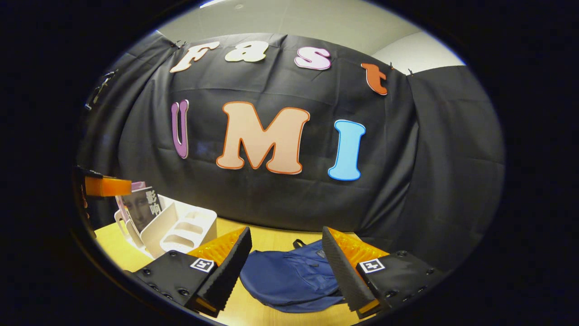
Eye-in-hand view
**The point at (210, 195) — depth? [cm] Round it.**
Estimated at 63 cm.

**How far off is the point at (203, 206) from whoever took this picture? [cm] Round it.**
63 cm or so.

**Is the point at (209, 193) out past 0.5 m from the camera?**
Yes

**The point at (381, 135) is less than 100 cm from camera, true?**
Yes

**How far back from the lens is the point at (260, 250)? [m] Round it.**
0.52 m.

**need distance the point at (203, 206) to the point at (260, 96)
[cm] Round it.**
67 cm or so.

